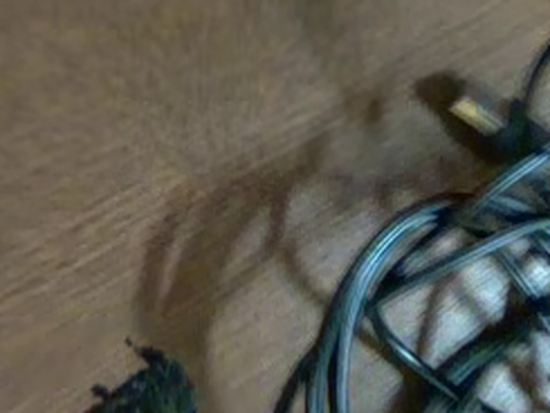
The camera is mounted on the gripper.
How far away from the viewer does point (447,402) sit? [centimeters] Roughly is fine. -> 18 centimeters
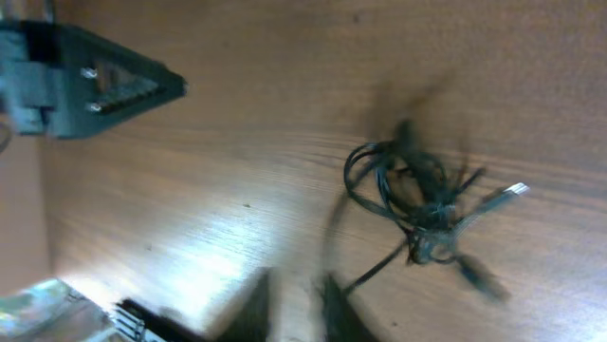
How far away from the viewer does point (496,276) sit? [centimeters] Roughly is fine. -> 27 centimeters
